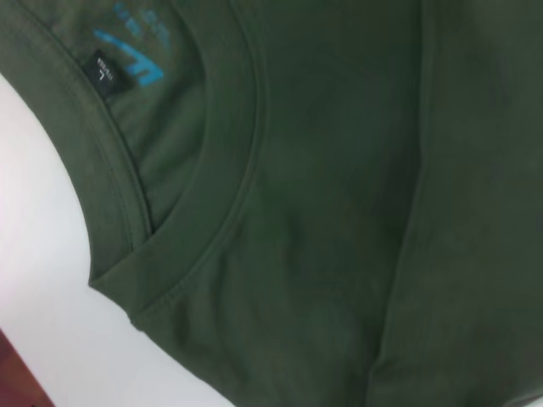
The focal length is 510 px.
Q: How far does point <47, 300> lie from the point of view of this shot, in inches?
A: 9 in
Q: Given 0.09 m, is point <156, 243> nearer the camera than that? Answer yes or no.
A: no
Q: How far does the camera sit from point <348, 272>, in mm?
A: 215 mm
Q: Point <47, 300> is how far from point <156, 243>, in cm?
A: 6 cm
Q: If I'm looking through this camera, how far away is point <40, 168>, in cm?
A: 23 cm
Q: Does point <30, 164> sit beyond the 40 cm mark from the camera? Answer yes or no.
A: no
